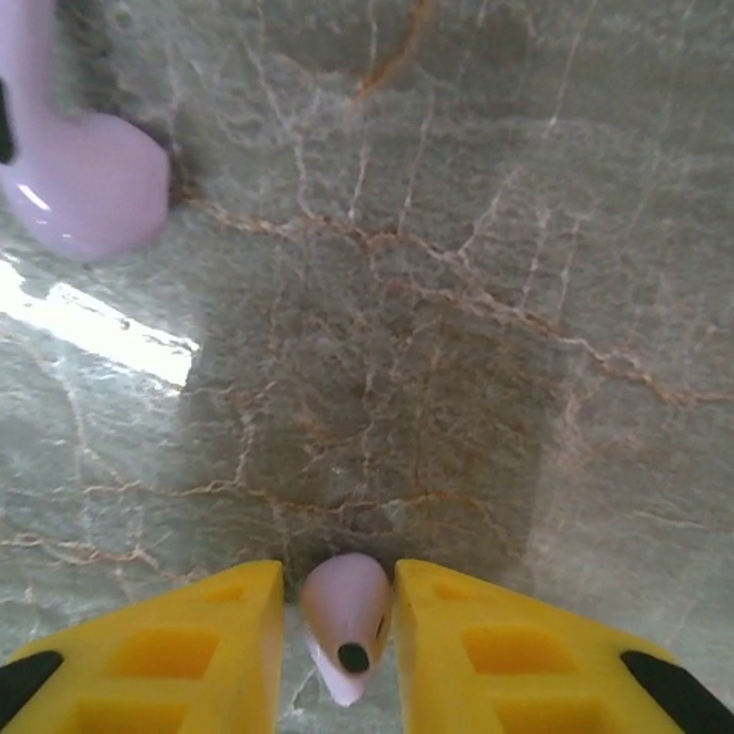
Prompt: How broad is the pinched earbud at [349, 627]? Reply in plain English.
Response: Close to 1.1cm.

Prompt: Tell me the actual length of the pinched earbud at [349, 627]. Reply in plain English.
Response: around 2.3cm

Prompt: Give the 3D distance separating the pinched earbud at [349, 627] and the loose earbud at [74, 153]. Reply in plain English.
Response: Somewhere around 6.6cm.

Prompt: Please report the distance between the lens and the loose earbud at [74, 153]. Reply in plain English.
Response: 5.8cm, roughly.

